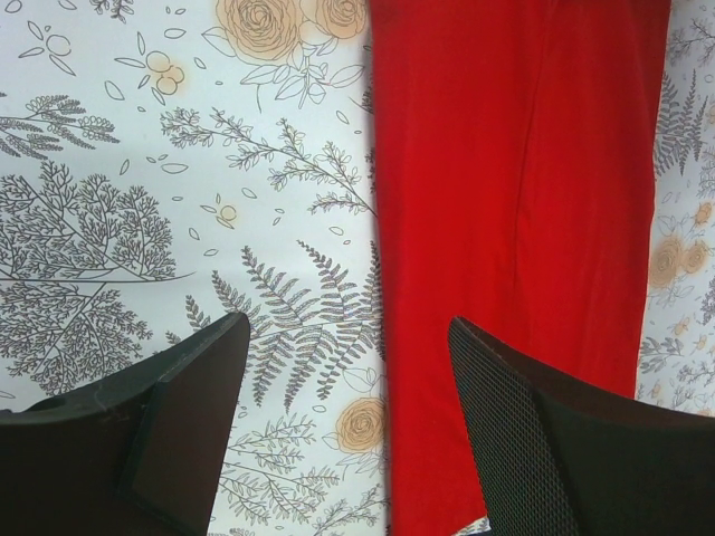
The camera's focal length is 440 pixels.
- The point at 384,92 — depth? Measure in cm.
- 22.7 cm
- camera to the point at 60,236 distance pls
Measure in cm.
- 19.0 cm
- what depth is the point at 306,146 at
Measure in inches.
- 8.8 in
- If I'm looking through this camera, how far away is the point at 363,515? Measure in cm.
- 30.2 cm
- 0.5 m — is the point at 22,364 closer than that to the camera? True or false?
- True
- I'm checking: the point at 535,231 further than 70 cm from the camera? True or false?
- False
